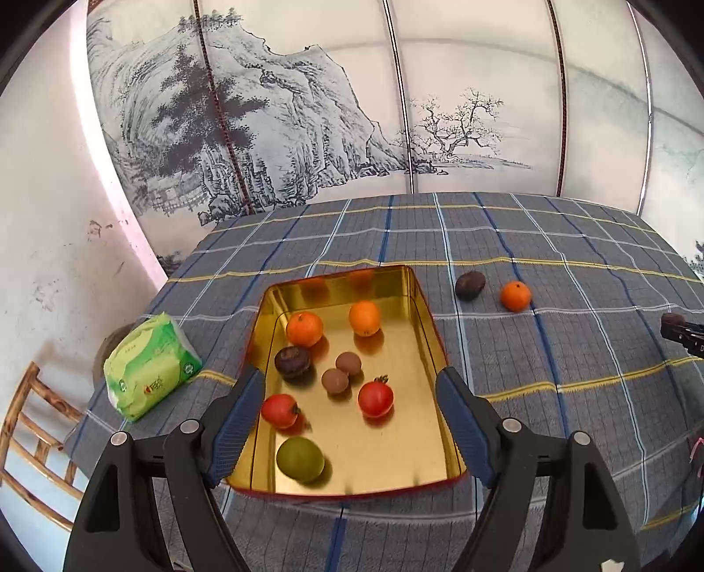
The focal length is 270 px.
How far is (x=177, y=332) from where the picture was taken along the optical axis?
286 mm

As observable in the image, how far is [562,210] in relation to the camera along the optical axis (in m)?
0.475

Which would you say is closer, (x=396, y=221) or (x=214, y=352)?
(x=214, y=352)

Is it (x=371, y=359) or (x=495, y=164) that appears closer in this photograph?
(x=371, y=359)

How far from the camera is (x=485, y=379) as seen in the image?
232 millimetres

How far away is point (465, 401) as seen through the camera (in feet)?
0.273

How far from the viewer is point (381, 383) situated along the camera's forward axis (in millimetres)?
222

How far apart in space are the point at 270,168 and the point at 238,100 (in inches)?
9.12

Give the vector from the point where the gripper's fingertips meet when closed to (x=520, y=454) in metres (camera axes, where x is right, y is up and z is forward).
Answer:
(0.047, -0.008, -0.076)

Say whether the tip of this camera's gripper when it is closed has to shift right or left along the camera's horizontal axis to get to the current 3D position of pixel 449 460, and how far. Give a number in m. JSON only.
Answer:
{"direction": "right", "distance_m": 0.082}

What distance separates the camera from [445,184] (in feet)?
2.300

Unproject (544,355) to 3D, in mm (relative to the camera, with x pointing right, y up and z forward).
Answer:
(208, -61, 232)

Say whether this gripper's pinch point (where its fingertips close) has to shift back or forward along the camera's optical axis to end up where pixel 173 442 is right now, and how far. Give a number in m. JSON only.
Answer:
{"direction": "back", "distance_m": 0.072}

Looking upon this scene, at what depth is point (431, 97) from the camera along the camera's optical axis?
544 mm

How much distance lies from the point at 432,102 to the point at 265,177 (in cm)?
51.9

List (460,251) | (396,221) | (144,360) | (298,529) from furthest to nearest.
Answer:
(396,221) → (460,251) → (144,360) → (298,529)

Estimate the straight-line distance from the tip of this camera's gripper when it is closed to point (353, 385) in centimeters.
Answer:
13.6

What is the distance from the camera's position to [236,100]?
540 mm

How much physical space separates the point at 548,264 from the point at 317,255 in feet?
1.260

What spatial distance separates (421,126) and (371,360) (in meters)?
0.645

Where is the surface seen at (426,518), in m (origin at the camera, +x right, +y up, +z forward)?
(0.057, -0.165, 0.148)

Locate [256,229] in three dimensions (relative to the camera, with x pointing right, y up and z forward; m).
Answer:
(-0.222, 0.166, 0.601)

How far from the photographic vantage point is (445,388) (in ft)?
0.325

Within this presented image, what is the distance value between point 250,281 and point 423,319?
0.947 ft

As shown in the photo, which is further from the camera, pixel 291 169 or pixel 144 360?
pixel 291 169

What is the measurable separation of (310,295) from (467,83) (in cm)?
68.5

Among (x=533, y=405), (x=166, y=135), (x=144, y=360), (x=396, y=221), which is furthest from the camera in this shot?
(x=166, y=135)
